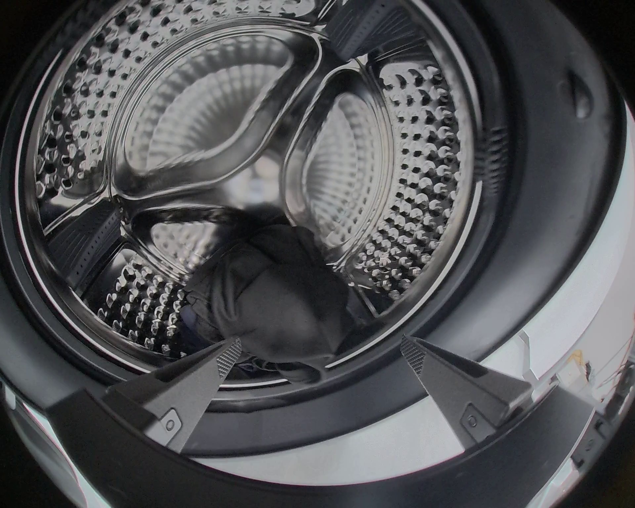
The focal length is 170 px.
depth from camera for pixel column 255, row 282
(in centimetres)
15.7 centimetres
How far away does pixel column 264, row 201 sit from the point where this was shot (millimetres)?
244 millimetres
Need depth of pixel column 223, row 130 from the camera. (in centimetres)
17.3 centimetres
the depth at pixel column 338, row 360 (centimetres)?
17.1 centimetres
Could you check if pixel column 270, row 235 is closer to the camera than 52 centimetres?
yes
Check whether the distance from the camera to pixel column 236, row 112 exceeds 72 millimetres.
yes
